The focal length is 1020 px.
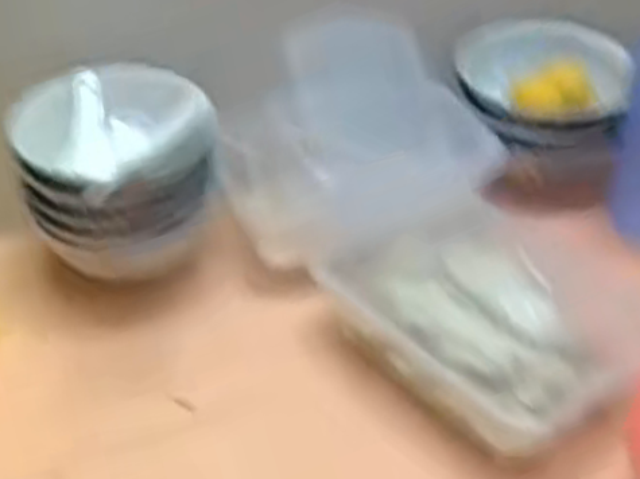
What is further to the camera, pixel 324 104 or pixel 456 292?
pixel 324 104

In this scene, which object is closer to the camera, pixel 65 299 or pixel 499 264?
pixel 499 264

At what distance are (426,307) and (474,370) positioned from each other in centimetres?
7.5

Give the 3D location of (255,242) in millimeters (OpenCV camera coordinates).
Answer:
(-53, 3, 836)

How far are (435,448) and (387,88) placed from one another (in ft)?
0.989

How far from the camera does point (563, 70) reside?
0.880m

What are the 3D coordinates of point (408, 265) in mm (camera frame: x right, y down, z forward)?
(65, 19, 749)

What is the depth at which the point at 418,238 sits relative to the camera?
79.6cm

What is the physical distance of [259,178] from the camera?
84.6 centimetres

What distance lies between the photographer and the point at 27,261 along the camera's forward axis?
2.815ft

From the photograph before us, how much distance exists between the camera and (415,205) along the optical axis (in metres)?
0.799

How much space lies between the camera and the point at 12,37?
33.76 inches

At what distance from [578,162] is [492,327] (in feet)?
0.689

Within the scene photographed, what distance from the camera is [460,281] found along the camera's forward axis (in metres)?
0.727

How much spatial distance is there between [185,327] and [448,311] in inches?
8.55

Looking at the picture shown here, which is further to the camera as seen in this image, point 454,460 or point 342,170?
point 342,170

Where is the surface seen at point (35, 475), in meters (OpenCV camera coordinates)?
(-0.190, 0.158, 0.669)

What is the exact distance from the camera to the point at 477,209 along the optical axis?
0.788 meters

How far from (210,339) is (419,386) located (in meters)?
0.179

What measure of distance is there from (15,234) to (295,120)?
26.4cm

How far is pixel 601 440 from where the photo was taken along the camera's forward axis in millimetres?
679
